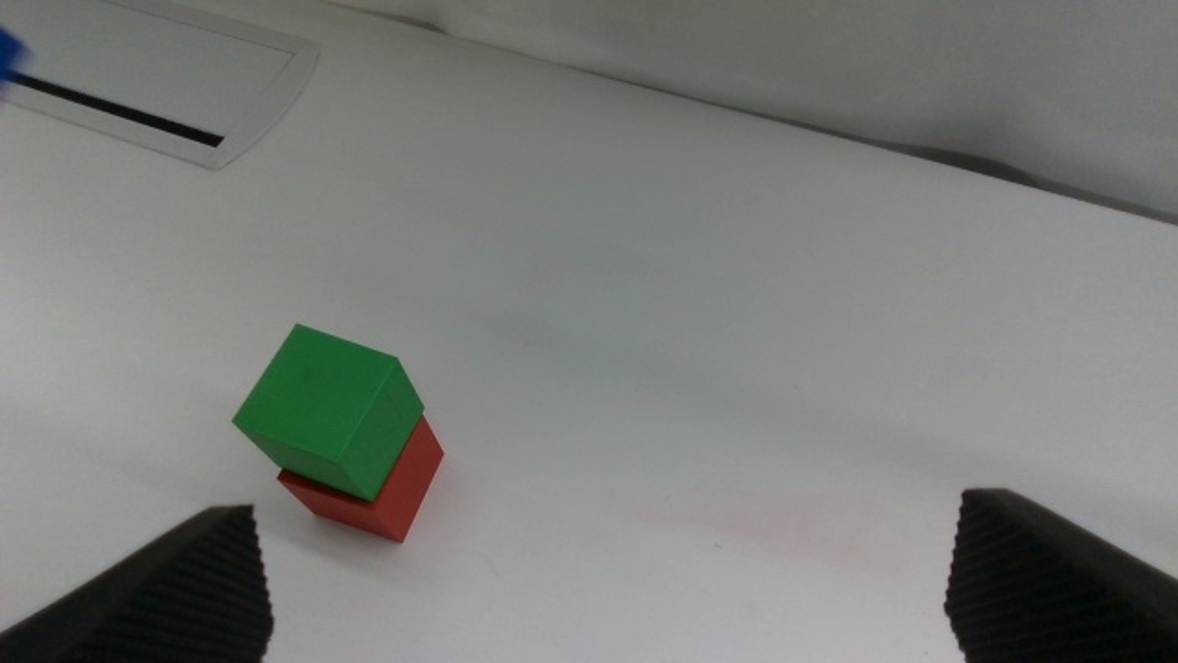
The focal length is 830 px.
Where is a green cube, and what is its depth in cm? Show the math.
Position in the image: (334, 407)
Edges: (266, 372), (402, 449)
Size in the image = sqrt((402 - 266)^2 + (449 - 372)^2) = 156 px
Real size ≈ 6.8 cm
Distance from the camera = focal length * real size / size in the image = 830 * 6.8 / 156 = 36.2 cm
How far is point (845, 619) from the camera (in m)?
0.384
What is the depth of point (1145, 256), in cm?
47.2
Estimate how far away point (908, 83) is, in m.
0.499
